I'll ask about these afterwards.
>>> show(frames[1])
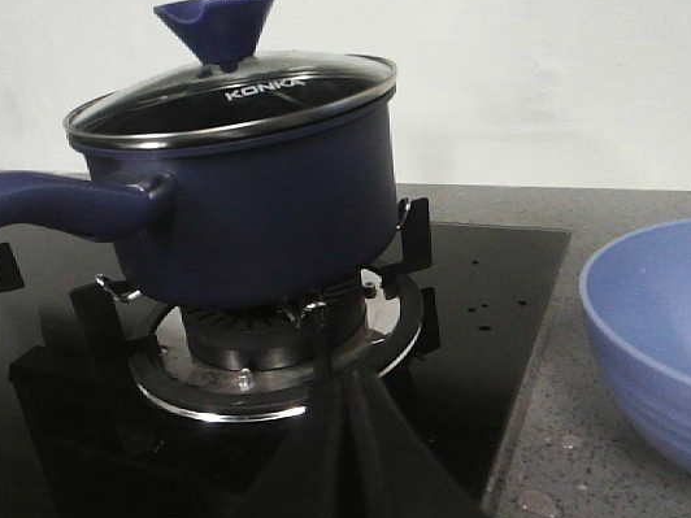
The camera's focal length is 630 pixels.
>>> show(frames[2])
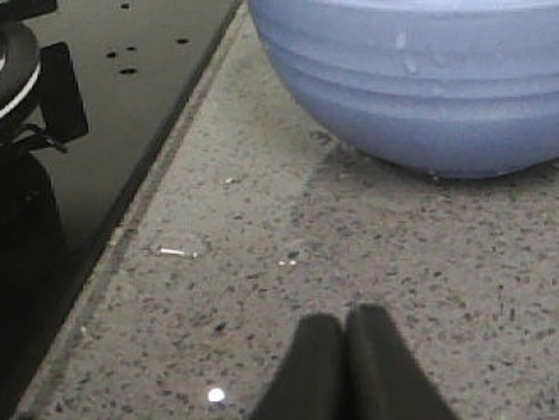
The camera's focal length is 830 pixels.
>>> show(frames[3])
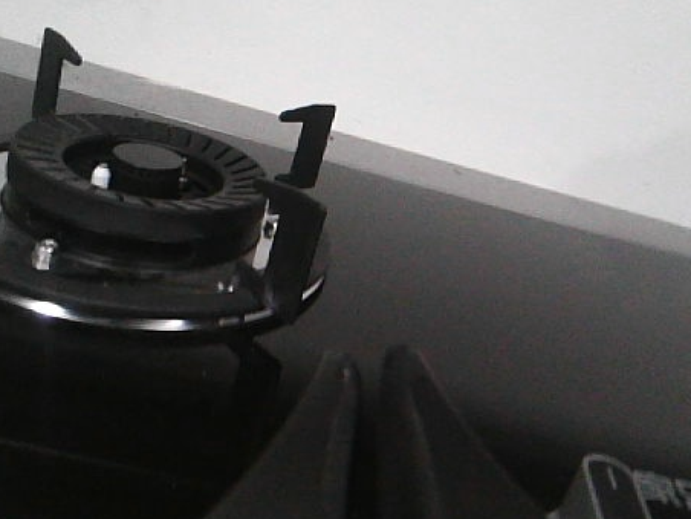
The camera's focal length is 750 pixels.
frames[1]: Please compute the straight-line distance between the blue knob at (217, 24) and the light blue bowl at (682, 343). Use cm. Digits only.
27
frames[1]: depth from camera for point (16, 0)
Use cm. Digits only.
70
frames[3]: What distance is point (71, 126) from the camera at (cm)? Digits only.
36
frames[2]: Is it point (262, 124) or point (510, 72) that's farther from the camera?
point (262, 124)
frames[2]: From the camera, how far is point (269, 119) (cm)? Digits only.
32
